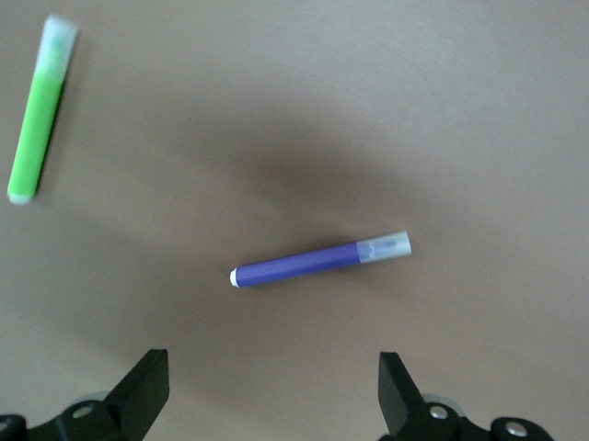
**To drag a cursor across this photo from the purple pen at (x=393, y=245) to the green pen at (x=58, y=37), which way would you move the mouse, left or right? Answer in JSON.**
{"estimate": "left"}

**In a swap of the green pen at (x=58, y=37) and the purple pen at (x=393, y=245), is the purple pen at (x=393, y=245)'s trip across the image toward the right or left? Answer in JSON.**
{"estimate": "left"}

